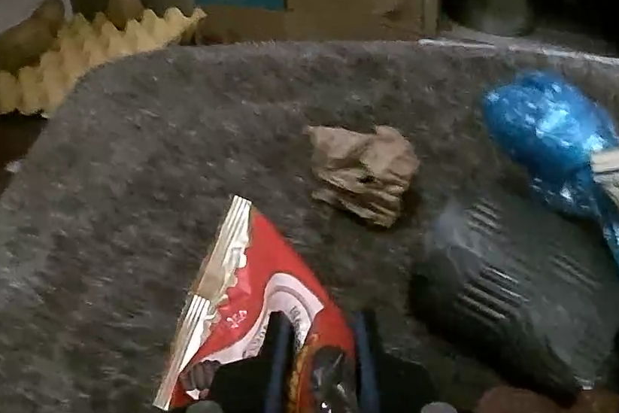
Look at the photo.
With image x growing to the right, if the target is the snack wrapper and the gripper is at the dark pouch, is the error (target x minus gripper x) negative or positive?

negative

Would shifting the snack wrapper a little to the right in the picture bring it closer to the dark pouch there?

yes

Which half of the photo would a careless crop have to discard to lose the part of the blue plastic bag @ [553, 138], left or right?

right

